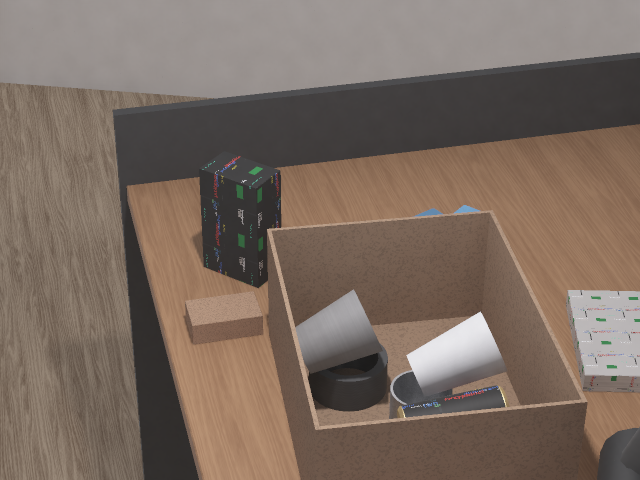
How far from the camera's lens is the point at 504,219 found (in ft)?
7.19

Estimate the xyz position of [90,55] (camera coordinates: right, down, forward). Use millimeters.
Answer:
(-707, -568, 4417)

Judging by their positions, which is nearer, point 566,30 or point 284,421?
point 284,421

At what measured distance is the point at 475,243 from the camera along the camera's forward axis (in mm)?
1910

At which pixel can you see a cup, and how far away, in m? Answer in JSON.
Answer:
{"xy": [457, 357], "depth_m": 1.666}

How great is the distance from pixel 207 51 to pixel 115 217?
743 mm

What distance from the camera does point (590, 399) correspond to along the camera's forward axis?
1.83 m

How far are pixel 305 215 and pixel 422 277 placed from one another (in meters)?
0.33

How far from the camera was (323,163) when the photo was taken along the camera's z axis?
2.33 metres

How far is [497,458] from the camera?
5.200ft

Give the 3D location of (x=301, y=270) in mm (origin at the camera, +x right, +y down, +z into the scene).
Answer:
(-24, 40, 1889)

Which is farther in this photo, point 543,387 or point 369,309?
point 369,309

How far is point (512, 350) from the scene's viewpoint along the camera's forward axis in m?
1.83

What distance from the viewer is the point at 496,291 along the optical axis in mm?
1887

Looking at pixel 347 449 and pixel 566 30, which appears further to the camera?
pixel 566 30

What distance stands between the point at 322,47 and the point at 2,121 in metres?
0.98

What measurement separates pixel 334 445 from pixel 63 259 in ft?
7.40

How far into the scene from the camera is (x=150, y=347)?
2451 mm
